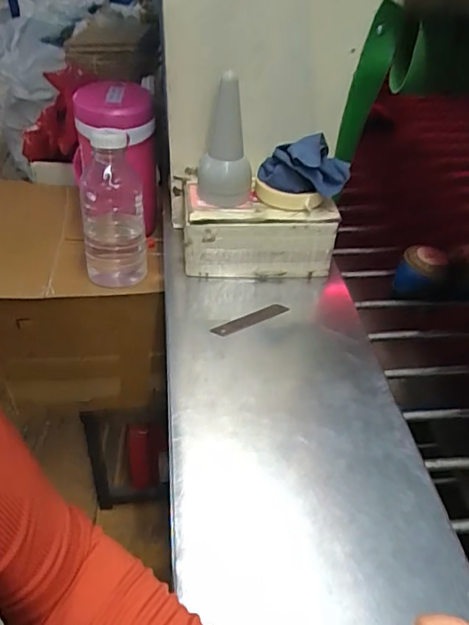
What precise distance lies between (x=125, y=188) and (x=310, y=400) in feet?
1.406

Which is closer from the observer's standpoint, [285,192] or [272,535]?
[272,535]

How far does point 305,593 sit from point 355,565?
0.047 metres

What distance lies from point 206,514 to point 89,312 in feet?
1.449

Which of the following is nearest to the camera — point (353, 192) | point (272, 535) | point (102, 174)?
point (272, 535)

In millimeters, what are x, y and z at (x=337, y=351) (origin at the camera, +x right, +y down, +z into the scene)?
(119, 45, 589)

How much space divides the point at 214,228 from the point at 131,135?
0.231 m

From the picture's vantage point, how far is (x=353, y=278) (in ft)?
2.547

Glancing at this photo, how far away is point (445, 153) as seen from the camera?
1.127 meters

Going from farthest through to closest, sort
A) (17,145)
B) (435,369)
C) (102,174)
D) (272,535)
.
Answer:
(17,145) → (102,174) → (435,369) → (272,535)

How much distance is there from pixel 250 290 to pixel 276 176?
0.506ft

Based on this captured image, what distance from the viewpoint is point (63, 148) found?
92.2 centimetres

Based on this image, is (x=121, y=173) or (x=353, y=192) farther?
(x=353, y=192)

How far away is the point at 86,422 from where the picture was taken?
1034 millimetres

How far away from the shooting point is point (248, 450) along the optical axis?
47.6 cm

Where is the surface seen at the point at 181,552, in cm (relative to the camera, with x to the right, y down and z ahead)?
(-4.2, 19.2, 40.6)

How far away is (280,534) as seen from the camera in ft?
1.367

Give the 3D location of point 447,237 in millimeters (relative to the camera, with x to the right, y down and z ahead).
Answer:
(368, -129, 882)

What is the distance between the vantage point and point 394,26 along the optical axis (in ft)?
2.027

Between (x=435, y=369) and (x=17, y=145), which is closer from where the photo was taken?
(x=435, y=369)

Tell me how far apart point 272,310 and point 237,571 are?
308 mm

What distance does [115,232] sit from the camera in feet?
2.457

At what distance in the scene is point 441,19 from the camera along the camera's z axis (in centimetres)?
58.2
